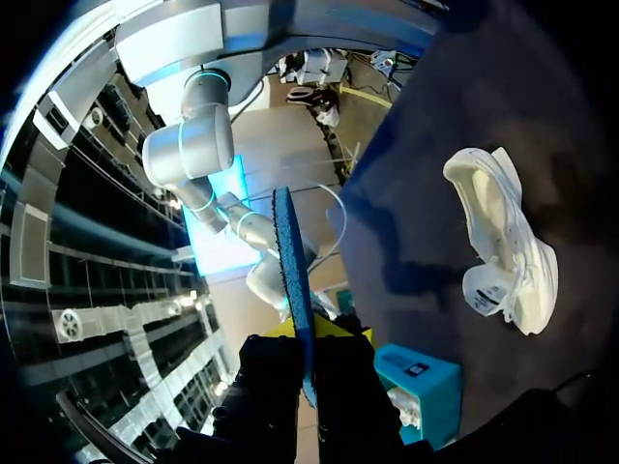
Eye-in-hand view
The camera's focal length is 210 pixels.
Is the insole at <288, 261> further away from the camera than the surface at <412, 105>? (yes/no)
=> no
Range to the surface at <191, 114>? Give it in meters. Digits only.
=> 0.310
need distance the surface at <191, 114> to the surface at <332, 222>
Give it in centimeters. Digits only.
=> 83.0
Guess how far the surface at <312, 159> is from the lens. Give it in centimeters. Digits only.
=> 242.2
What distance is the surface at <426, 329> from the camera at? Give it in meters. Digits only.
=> 0.452
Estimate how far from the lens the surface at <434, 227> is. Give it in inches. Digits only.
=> 15.1
